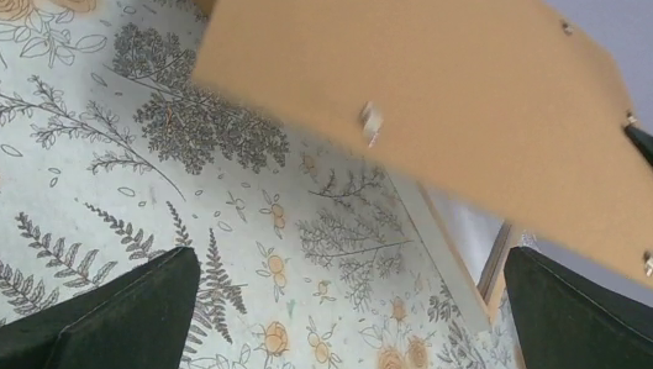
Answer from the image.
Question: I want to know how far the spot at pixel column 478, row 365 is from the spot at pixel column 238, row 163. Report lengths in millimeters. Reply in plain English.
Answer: About 303 millimeters, straight-line.

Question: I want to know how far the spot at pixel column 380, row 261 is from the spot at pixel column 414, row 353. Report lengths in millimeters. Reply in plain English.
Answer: About 75 millimeters, straight-line.

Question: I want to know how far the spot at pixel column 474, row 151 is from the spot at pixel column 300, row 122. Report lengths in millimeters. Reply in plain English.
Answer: About 113 millimeters, straight-line.

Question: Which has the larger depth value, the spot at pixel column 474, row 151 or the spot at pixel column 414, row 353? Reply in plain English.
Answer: My answer is the spot at pixel column 414, row 353.

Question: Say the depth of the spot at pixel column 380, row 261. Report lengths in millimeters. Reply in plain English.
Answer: Looks like 412 millimeters.

